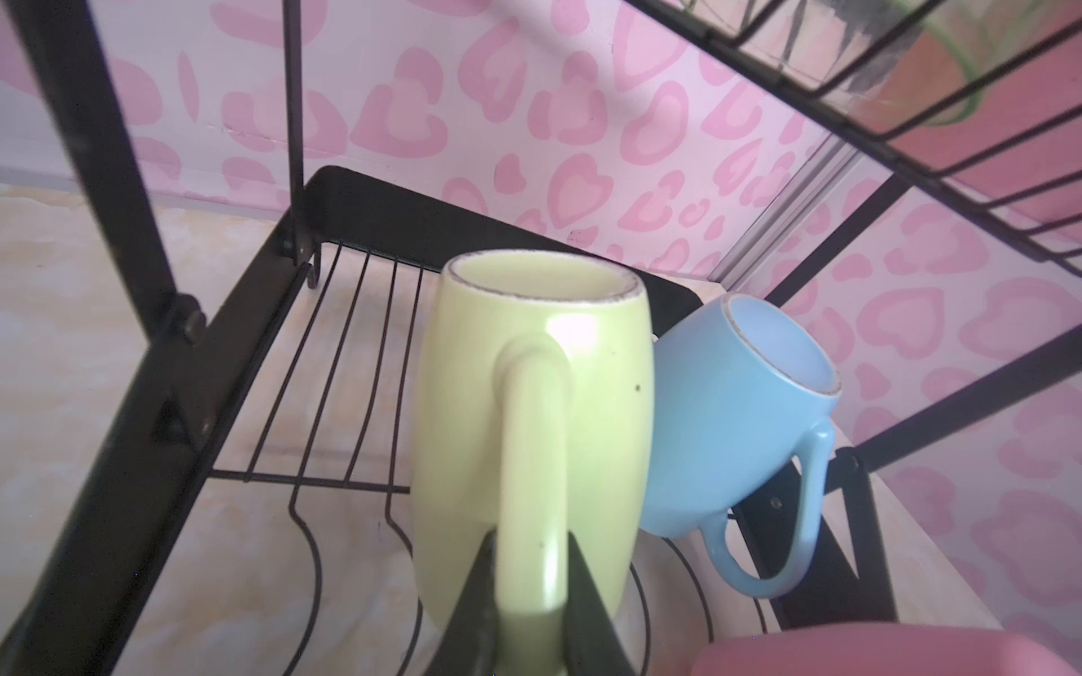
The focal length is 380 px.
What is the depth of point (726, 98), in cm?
36.7
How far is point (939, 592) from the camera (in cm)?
30.5
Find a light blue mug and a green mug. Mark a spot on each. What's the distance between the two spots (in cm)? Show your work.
Light blue mug: pixel (733, 422), depth ~ 15.4 cm
Green mug: pixel (528, 364), depth ~ 8.1 cm
Gap in the image plane ~ 8.8 cm
Depth gap = 15.4 - 8.1 = 7.3 cm
Total distance = sqrt(gap in the image plane**2 + depth gap**2) = sqrt(8.8**2 + 7.3**2) = 11.4 cm
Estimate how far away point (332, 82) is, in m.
0.259
